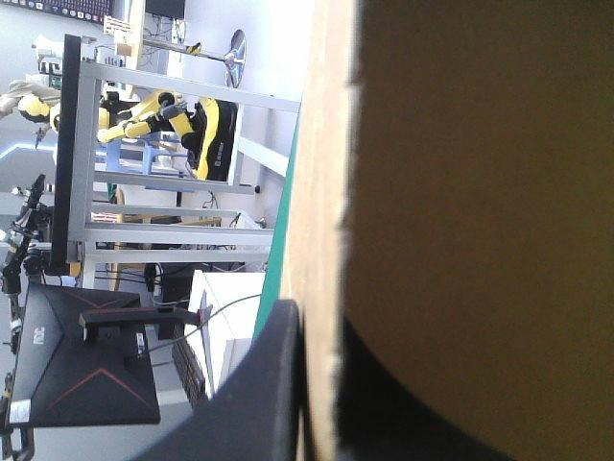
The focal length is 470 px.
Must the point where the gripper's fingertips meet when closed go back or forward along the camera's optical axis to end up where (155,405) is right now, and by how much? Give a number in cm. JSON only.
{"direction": "forward", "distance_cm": 128.9}

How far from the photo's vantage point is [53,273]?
1787 millimetres

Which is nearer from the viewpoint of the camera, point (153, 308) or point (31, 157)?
point (153, 308)

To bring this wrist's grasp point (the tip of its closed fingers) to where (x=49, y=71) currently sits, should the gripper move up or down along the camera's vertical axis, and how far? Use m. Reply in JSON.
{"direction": "up", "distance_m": 0.712}

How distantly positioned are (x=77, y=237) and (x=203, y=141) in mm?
1763

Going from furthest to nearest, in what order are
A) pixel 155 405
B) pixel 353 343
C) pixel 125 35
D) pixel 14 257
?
pixel 125 35 → pixel 14 257 → pixel 155 405 → pixel 353 343

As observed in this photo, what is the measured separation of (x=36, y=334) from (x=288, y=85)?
184.4cm

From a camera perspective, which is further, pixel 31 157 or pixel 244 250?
pixel 31 157

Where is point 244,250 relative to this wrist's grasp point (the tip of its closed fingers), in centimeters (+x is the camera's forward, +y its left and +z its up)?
(239.4, 31.7, -19.9)

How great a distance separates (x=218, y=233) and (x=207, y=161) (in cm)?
135.0

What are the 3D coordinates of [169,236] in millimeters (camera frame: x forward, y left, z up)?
(2075, 586, -131)

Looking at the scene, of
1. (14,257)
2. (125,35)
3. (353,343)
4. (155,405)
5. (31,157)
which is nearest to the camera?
(353,343)

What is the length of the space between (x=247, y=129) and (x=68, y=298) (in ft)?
6.918

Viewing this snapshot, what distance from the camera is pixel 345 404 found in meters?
0.072

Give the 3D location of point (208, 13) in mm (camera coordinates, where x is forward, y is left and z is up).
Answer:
(4354, 864, 1758)

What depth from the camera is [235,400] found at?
0.241 feet

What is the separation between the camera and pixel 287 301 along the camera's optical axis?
4.43 inches

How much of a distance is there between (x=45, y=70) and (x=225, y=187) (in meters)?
1.405

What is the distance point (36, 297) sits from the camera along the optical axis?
1720 mm

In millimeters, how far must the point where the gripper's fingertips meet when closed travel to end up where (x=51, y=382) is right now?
1541

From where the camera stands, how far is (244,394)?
7.5 cm

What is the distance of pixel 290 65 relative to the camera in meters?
2.799

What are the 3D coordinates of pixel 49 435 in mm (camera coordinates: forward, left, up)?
(2900, 1537, -1384)

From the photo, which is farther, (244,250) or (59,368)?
(244,250)

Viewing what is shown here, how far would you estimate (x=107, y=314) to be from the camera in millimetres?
1600

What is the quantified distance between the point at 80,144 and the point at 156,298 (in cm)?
103.1

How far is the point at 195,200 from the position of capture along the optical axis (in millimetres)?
4243
